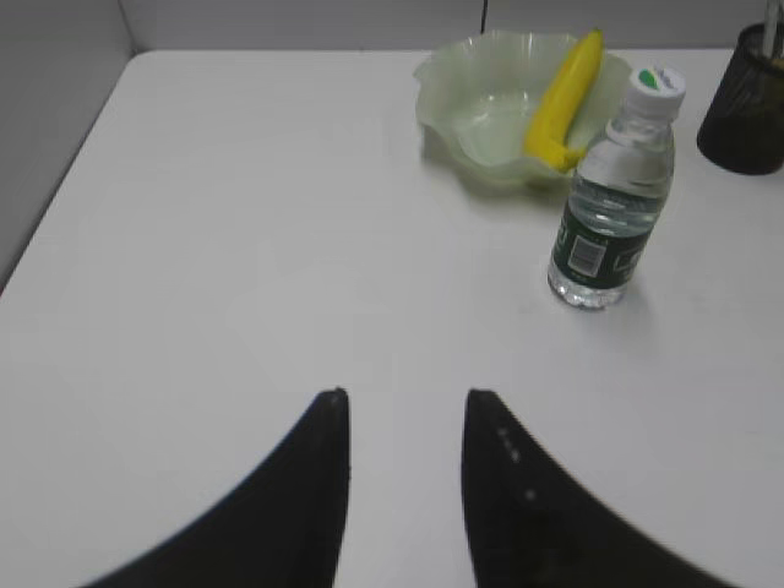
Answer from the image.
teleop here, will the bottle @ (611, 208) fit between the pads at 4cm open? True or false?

false

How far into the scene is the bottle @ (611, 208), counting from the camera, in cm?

37.8

